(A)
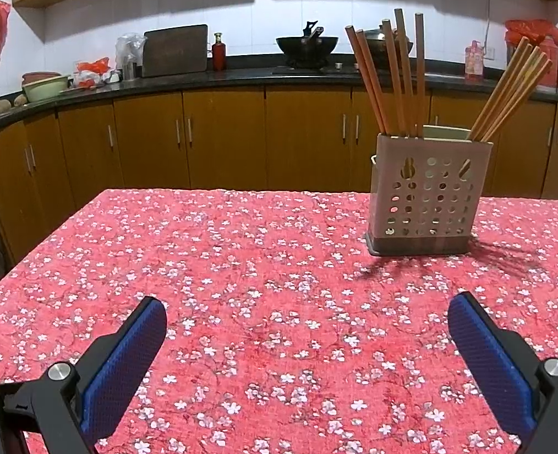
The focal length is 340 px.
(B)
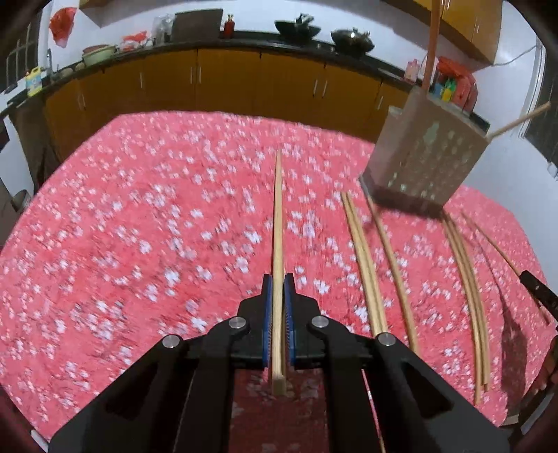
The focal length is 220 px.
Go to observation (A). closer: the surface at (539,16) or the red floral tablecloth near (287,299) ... red floral tablecloth near (287,299)
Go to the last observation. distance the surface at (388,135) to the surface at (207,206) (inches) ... 8.1
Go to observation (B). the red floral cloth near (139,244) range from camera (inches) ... 6.0
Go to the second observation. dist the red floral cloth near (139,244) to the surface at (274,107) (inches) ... 51.1
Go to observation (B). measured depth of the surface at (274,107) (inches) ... 47.5
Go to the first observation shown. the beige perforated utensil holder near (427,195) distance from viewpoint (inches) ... 13.8
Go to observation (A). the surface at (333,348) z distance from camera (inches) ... 10.6
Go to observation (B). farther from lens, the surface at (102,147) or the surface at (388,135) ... surface at (102,147)
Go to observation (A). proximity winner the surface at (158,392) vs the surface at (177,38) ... surface at (158,392)
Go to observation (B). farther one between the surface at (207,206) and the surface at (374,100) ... surface at (374,100)
